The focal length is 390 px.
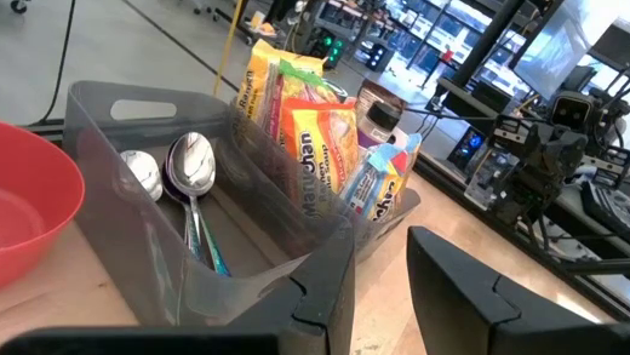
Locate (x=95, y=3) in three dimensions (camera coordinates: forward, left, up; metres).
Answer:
(3.116, 1.700, 1.355)

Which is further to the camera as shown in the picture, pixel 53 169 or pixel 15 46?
pixel 15 46

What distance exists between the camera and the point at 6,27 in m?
2.19

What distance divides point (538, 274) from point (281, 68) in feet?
1.83

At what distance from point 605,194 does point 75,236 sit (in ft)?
4.05

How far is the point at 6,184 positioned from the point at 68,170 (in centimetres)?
5.3

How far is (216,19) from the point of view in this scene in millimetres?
4359

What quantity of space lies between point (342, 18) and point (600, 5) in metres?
3.64

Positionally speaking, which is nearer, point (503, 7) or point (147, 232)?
point (147, 232)

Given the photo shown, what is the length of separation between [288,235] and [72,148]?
181 mm

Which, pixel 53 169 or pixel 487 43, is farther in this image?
pixel 487 43

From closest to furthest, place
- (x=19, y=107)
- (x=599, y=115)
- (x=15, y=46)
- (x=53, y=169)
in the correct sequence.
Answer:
(x=53, y=169) < (x=599, y=115) < (x=19, y=107) < (x=15, y=46)

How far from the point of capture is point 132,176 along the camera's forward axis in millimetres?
238

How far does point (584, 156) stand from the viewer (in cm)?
51.6

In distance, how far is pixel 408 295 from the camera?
412 millimetres

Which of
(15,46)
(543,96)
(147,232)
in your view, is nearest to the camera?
(147,232)

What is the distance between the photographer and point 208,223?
0.35m

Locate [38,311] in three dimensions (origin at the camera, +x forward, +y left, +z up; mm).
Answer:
(232, 156, -76)

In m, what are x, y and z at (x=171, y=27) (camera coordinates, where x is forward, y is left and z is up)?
(3.448, 1.236, 1.301)

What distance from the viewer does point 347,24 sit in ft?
14.65

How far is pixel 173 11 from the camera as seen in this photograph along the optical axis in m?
3.89

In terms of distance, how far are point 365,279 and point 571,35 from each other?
3.690ft

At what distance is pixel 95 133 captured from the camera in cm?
26.2
